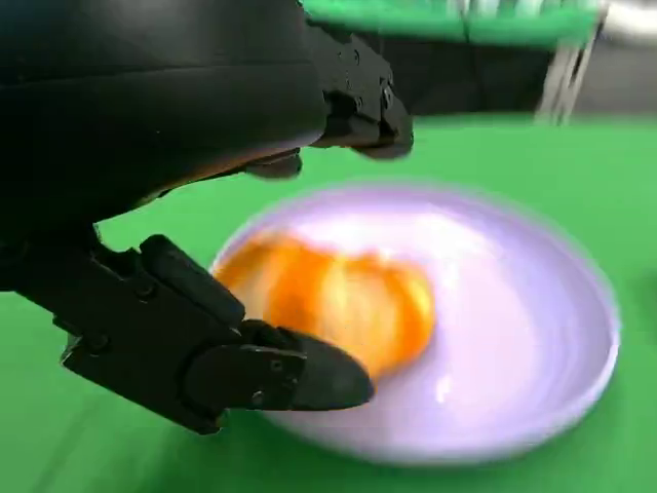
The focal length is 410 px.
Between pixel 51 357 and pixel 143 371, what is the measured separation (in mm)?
145

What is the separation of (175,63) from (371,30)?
31.94 inches

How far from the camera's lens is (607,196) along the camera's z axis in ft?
1.06

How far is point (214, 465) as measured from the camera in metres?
0.15

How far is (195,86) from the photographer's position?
2.51 inches

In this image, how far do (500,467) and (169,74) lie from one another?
0.17 meters

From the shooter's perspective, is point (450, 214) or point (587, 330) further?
point (450, 214)

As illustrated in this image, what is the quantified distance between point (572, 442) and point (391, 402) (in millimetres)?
71

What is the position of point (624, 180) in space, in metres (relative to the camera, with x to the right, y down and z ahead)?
(0.254, -0.059, 0.349)

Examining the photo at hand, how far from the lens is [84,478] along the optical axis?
5.72 inches

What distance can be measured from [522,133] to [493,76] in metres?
0.40

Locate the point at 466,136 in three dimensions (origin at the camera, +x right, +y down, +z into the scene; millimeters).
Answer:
(144, -122, 437)

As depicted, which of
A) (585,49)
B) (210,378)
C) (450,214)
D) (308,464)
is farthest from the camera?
(585,49)

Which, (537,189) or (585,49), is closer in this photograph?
(537,189)

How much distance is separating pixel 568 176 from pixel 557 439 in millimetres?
270

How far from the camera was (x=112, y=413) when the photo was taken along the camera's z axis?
167mm

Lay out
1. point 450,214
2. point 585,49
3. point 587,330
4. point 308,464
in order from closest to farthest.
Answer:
point 308,464, point 587,330, point 450,214, point 585,49

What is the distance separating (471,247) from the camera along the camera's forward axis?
256 mm

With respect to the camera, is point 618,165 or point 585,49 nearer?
point 618,165

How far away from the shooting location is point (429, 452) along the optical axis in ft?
0.43

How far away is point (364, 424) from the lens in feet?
0.52

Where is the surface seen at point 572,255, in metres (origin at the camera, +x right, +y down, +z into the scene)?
(0.131, 0.004, 0.220)

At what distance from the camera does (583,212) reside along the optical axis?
0.30 meters
